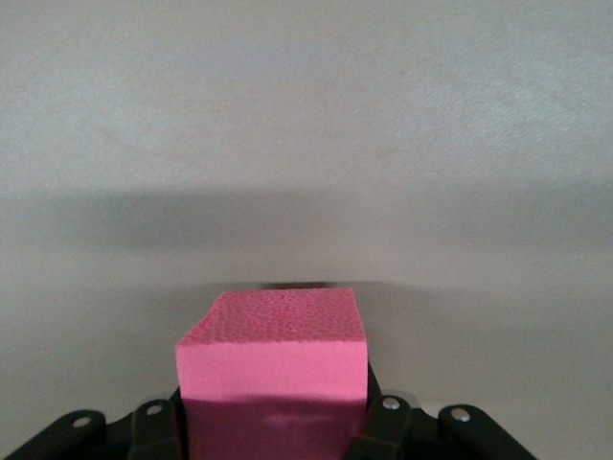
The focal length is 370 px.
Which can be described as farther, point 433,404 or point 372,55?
point 433,404

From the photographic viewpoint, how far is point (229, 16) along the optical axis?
174 mm

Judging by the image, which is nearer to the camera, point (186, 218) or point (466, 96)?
point (466, 96)

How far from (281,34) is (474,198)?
0.121 m

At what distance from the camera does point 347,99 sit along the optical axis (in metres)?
0.176

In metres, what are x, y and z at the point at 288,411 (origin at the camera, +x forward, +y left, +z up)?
(0.111, 0.006, -0.054)

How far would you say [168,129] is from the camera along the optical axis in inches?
7.33

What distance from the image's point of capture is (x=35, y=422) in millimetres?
227

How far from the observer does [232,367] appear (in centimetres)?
10.9

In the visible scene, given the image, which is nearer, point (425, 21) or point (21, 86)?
point (425, 21)

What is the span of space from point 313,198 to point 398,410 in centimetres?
10.6

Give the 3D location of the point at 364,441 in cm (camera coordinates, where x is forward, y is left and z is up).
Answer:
(9.0, -1.4, -5.1)

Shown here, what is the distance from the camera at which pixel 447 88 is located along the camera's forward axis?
0.561 ft

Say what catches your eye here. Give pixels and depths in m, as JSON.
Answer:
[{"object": "red block", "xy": [273, 370], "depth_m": 0.109}]

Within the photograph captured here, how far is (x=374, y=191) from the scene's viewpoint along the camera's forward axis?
183 mm

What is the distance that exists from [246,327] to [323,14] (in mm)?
143

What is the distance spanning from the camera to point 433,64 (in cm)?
17.0

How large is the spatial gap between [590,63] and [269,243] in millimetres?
169
